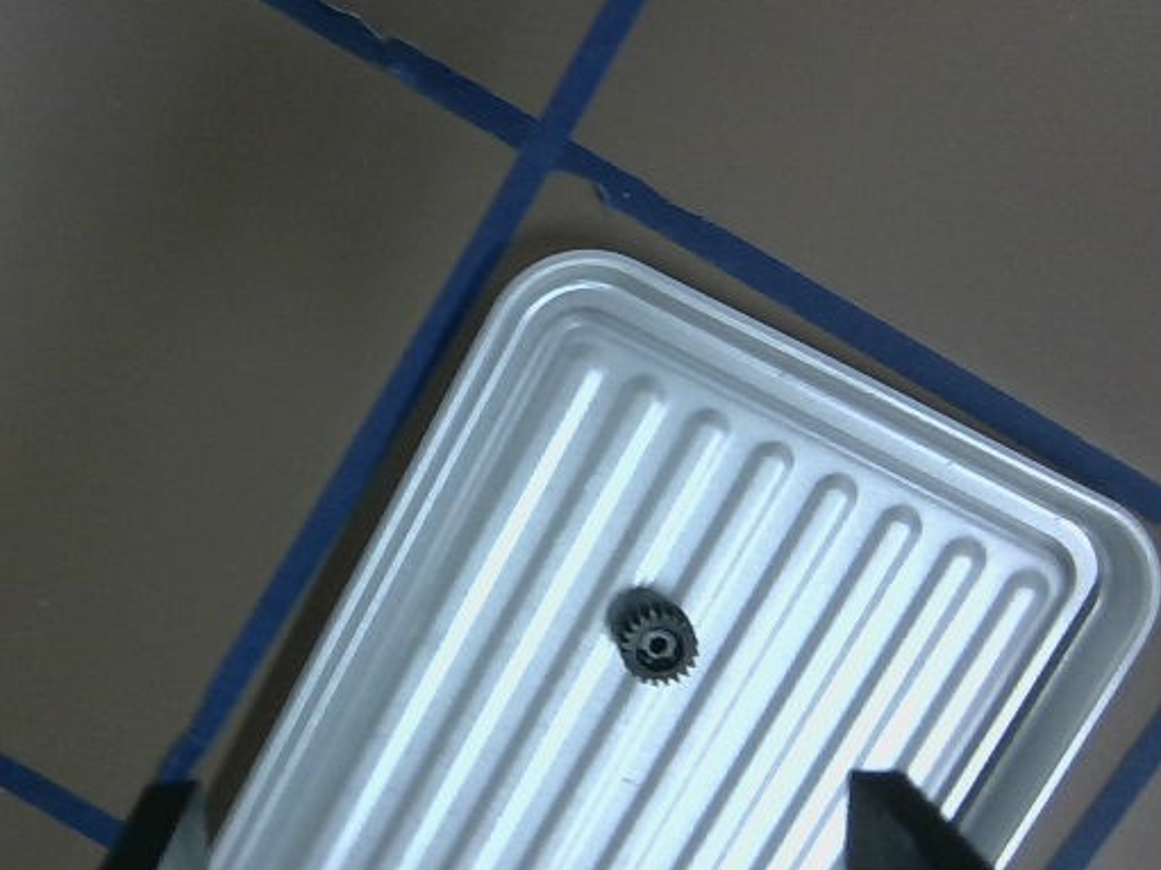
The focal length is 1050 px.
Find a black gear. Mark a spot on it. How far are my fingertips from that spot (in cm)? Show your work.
Where the fingertips would meet: at (521, 808), depth ≈ 16.0 cm
Black gear: at (655, 637), depth ≈ 29.3 cm
Forward = object depth - fingertip depth = 29.3 - 16.0 = 13.3 cm
Right of the fingertips ≈ 4.7 cm
Down from the fingertips ≈ 0.3 cm
Distance = √(forward² + right² + down²) = √(13.3² + 4.7² + 0.3²) = 14.1 cm
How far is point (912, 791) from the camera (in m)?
0.137
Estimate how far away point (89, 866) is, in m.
0.317
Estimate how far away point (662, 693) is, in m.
0.300
